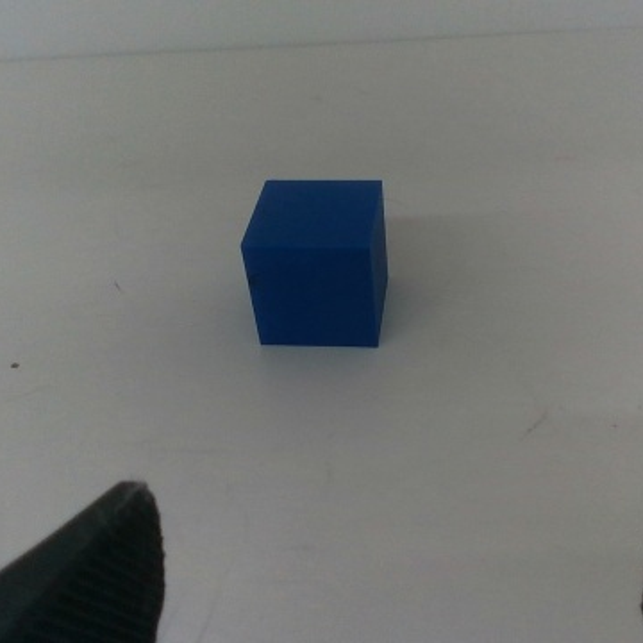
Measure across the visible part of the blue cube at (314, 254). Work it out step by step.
True span ≈ 6.9 cm
Opposite edges: (314, 181), (314, 345)
Span in pixels = 345 − 181 = 164 px
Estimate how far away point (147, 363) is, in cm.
33.6
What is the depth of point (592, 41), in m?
0.577
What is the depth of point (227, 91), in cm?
55.5
